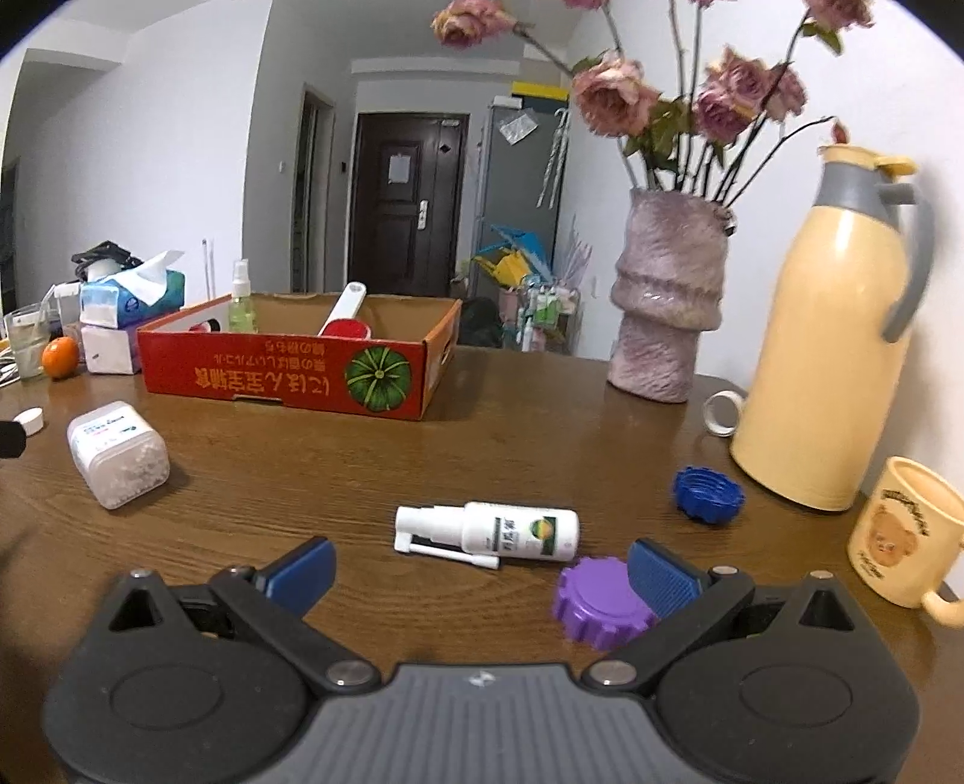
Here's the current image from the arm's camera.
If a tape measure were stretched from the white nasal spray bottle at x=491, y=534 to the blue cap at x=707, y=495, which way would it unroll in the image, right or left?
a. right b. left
a
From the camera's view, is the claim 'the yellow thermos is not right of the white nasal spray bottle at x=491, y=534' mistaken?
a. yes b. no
a
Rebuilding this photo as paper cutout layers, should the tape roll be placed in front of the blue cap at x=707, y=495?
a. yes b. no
b
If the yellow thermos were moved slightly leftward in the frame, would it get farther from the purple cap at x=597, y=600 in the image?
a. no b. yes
a
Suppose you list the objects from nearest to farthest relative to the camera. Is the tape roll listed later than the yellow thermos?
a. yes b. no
a
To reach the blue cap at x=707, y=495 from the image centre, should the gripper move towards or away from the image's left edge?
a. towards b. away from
b
